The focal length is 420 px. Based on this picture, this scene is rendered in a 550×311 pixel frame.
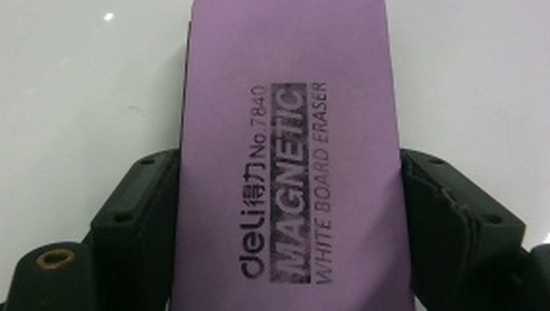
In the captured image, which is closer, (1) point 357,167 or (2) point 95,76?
(1) point 357,167

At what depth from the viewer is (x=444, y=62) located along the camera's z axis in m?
0.137

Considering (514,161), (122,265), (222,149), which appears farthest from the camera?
(514,161)

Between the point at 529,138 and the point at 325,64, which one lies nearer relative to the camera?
the point at 325,64

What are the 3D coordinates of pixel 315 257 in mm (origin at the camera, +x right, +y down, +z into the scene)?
(8, 20, 80)

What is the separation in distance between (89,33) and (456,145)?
126 millimetres

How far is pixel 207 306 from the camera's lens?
7.7 cm

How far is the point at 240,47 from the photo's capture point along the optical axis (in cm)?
9.6

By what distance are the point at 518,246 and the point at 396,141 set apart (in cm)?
3.0

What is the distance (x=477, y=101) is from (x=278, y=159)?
3.05 inches

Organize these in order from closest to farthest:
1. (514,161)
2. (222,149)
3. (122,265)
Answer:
(122,265) → (222,149) → (514,161)

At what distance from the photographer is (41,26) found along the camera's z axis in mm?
146

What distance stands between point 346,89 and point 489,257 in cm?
4.3

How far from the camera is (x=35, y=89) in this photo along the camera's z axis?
137 millimetres

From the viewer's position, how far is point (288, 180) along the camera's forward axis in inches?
3.35

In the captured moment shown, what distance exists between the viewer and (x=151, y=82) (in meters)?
0.137

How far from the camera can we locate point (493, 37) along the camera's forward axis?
0.140 meters

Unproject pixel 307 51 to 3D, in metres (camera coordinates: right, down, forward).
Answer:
(0.007, -0.023, 0.095)

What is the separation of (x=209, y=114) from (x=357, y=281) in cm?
4.5

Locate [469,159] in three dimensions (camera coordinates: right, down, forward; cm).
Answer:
(5.6, 0.1, 12.6)

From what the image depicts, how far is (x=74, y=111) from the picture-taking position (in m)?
0.134

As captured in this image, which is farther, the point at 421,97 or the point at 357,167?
the point at 421,97
